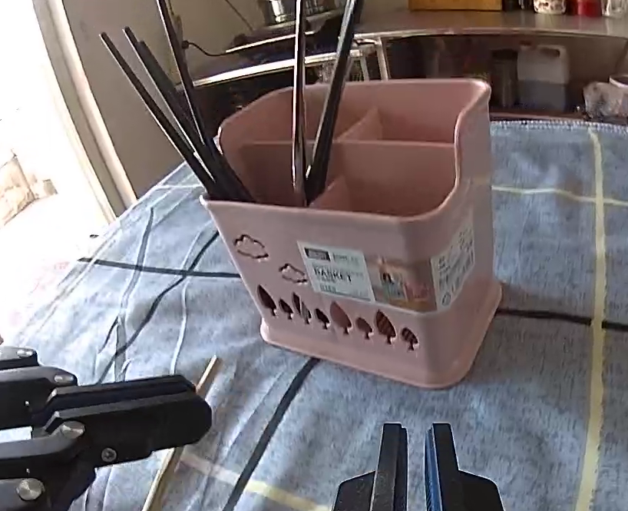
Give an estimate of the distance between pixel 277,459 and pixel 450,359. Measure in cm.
10.9
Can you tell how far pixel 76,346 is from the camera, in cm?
38.1
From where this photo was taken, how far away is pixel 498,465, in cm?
19.6
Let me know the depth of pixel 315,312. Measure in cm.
27.4
